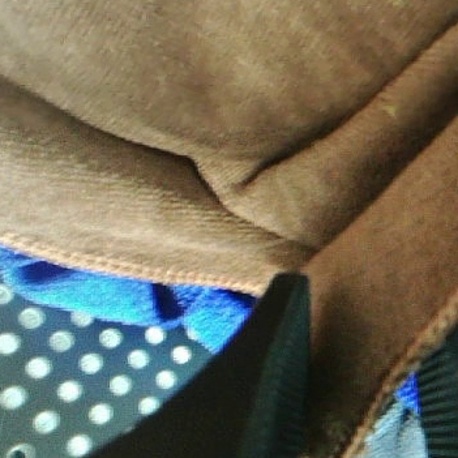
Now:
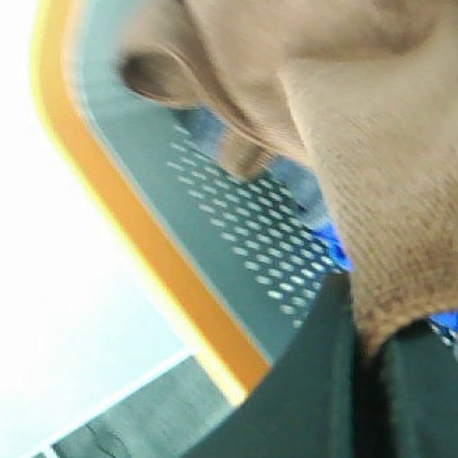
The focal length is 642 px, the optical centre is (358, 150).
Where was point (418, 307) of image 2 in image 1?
moved
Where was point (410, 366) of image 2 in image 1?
on the gripper
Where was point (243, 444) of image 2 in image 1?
on the gripper
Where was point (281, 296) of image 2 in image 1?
out of view
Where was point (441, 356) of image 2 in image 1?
on the gripper
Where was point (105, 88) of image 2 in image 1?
out of view
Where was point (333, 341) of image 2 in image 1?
on the gripper
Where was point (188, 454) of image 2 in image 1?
on the gripper
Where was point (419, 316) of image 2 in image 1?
on the gripper
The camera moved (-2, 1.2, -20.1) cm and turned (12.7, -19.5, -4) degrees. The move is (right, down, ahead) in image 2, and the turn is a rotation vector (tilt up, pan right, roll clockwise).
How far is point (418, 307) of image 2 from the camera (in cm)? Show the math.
In image 1: it moved, so can't triangulate
Depth by eye: about 9.7 cm
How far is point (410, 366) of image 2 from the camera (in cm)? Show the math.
In image 1: it moves with the camera, so can't triangulate
Depth by eye: about 8.4 cm
